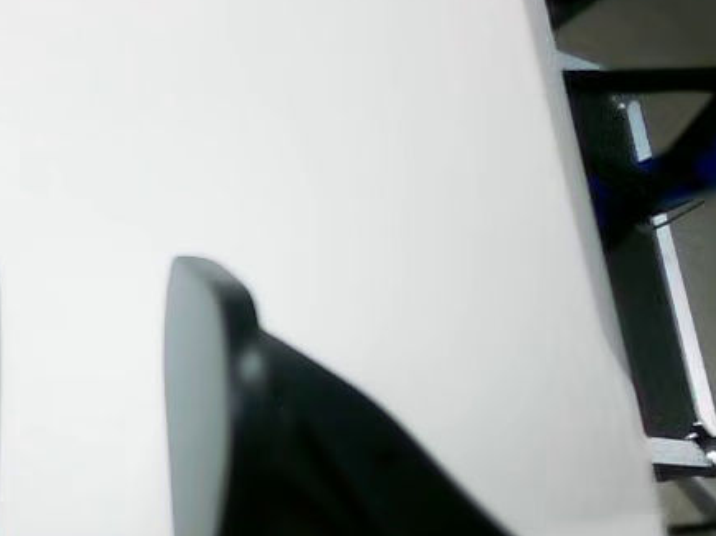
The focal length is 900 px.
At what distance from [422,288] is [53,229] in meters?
0.130

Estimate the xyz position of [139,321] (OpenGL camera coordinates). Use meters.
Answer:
(-0.062, -0.015, -0.252)

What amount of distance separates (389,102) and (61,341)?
0.160 metres

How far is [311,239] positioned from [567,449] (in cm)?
11.5

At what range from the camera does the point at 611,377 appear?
1.171ft

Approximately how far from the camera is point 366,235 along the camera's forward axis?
0.313 meters

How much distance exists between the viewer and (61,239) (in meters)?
0.244

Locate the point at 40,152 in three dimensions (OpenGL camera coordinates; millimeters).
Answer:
(-90, 34, -249)

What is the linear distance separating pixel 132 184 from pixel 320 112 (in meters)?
0.080

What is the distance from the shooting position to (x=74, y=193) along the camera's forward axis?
252 millimetres

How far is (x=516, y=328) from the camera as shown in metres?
0.338

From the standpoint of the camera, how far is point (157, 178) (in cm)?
27.3

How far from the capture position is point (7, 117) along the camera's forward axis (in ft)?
0.803

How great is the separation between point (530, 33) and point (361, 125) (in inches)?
4.22

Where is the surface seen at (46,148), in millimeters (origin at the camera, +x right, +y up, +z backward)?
(-88, 35, -250)

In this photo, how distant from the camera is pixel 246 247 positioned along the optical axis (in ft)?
0.931

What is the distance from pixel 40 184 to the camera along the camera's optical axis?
245 mm
